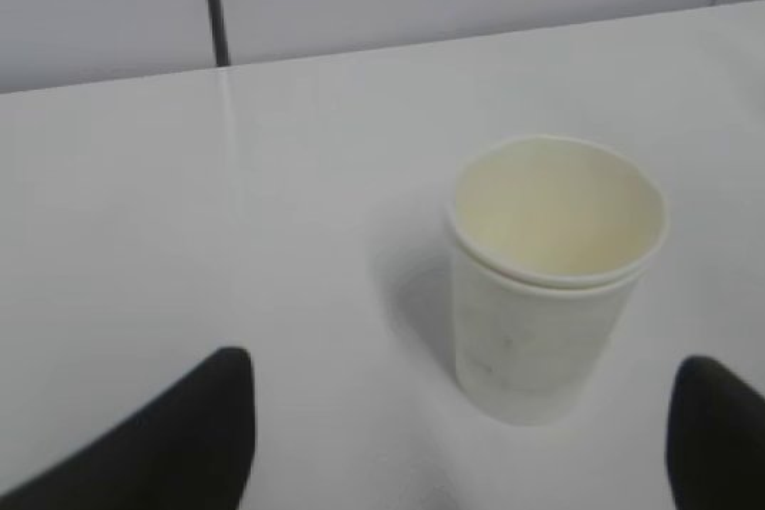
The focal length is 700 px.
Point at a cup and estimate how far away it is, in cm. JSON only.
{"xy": [559, 224], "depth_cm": 25.4}
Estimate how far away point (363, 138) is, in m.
0.386
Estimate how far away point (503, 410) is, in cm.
25.1
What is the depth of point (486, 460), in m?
0.241
